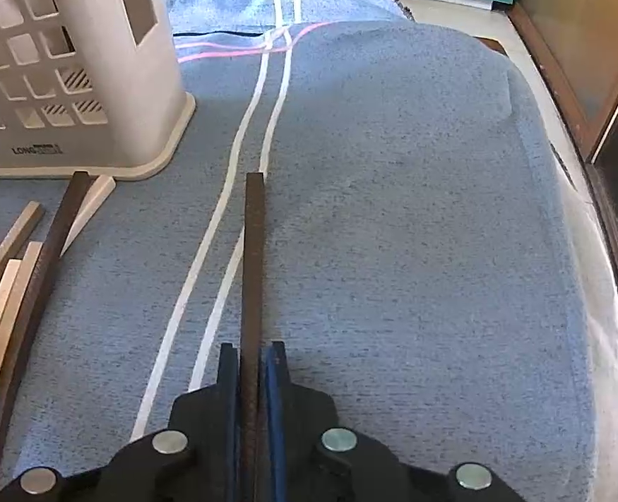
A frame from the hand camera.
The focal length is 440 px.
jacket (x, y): Not in frame
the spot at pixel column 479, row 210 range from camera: 6.2 inches
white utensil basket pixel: column 28, row 29
